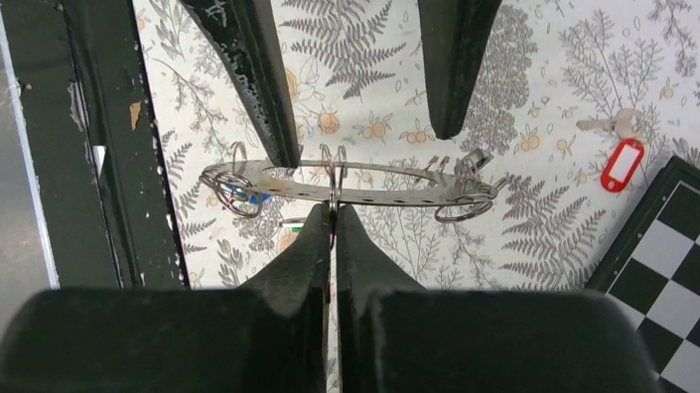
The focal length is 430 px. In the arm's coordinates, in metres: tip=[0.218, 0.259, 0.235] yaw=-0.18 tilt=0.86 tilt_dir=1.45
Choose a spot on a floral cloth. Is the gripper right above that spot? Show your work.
Floral cloth: at (621, 36)
Going straight down, the gripper lands at: (356, 175)
Gap right in the picture ≈ 0.224 m
Gap up in the picture ≈ 0.118 m
Picture right, in the arm's axes = (cos(yaw), sin(yaw)) = (cos(-0.18), sin(-0.18)) = (0.984, -0.179)
Picture up, in the arm's axes = (-sin(yaw), cos(yaw)) = (0.179, 0.984)
Move = gap right · picture right + gap up · picture up = 0.224 · (0.984, -0.179) + 0.118 · (0.179, 0.984) = (0.242, 0.076) m
Goal = tip + move = (0.218, 0.259) + (0.242, 0.076) = (0.460, 0.335) m
Distance to move = √(0.242² + 0.076²) = 0.254 m
Lined up (within 0.02 m)? 0.254 ≥ 0.02, so no
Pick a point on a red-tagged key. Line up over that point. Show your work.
Red-tagged key: at (623, 164)
Going straight down, the gripper lands at: (356, 175)
Gap right in the picture ≈ 0.227 m
Gap up in the picture ≈ 0.010 m
Picture right, in the arm's axes = (cos(yaw), sin(yaw)) = (cos(-0.18), sin(-0.18)) = (0.984, -0.179)
Picture up, in the arm's axes = (-sin(yaw), cos(yaw)) = (0.179, 0.984)
Move = gap right · picture right + gap up · picture up = 0.227 · (0.984, -0.179) + 0.010 · (0.179, 0.984) = (0.225, -0.031) m
Goal = tip + move = (0.218, 0.259) + (0.225, -0.031) = (0.443, 0.228) m
Distance to move = √(0.225² + (-0.031)²) = 0.227 m
Lined up already (within 0.02 m)? 0.227 ≥ 0.02, so no
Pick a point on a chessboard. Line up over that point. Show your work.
Chessboard: at (673, 274)
Going straight down, the gripper lands at: (356, 175)
Gap right in the picture ≈ 0.258 m
Gap up in the picture ≈ -0.079 m
Picture right, in the arm's axes = (cos(yaw), sin(yaw)) = (cos(-0.18), sin(-0.18)) = (0.984, -0.179)
Picture up, in the arm's axes = (-sin(yaw), cos(yaw)) = (0.179, 0.984)
Move = gap right · picture right + gap up · picture up = 0.258 · (0.984, -0.179) + (-0.079) · (0.179, 0.984) = (0.240, -0.124) m
Goal = tip + move = (0.218, 0.259) + (0.240, -0.124) = (0.458, 0.135) m
Distance to move = √(0.240² + (-0.124)²) = 0.270 m
Lined up already (within 0.02 m)? 0.270 ≥ 0.02, so no
